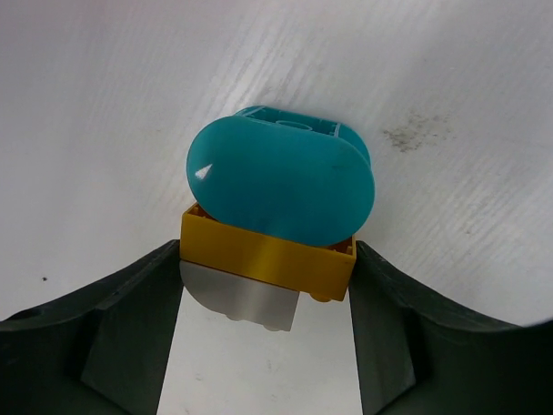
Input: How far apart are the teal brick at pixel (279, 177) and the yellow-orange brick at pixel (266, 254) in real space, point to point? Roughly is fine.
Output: Around 3cm.
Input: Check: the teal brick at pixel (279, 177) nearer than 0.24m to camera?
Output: Yes
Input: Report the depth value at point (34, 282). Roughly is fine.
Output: Roughly 19cm from the viewpoint.
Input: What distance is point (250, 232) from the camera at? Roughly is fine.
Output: Somewhere near 12cm.
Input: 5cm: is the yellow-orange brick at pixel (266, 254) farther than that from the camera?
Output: Yes
